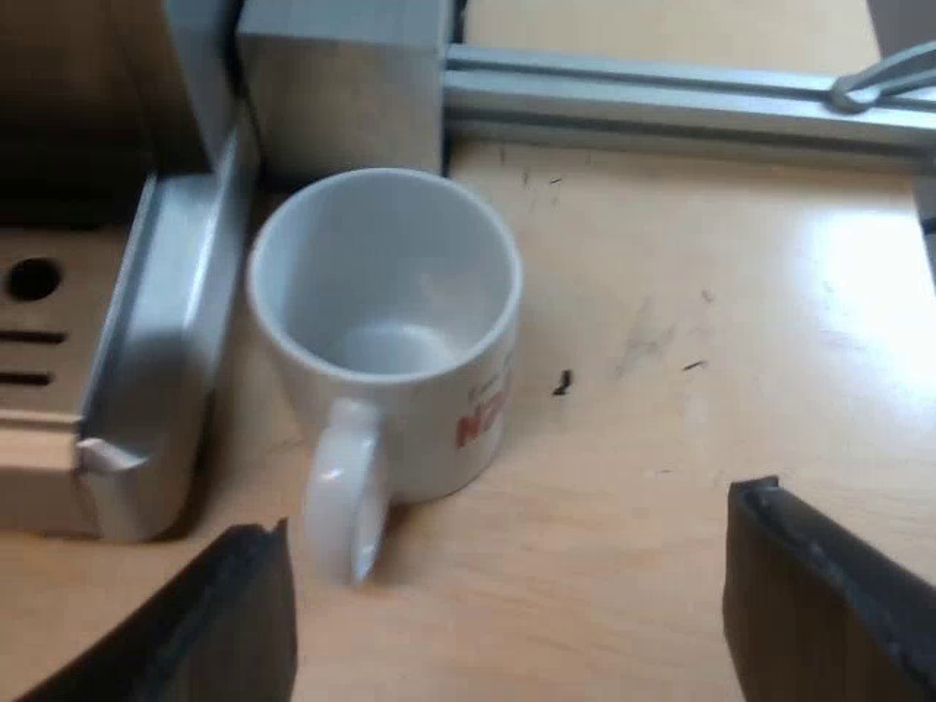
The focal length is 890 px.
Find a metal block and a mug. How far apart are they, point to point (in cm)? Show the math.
Metal block: at (342, 76), depth: about 35.0 cm
Mug: at (385, 274), depth: about 32.5 cm
Offset in the image plane: about 8.1 cm
Depth offset = 35.0 - 32.5 = 2.5 cm
Total distance = sqrt(offset in the image plane^2 + depth offset^2) = sqrt(8.1^2 + 2.5^2) = 8.5 cm
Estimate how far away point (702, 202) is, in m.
0.414
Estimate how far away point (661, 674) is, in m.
0.305
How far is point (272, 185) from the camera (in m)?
0.402
